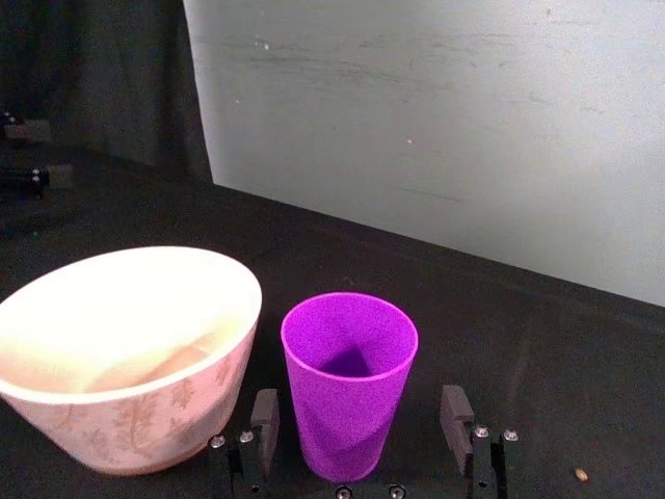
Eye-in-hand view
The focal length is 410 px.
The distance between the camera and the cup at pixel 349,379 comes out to 0.16 metres.
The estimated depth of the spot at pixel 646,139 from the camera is 0.56 metres.
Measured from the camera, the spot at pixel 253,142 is 0.92 metres away.
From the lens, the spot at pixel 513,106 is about 0.63 metres away.
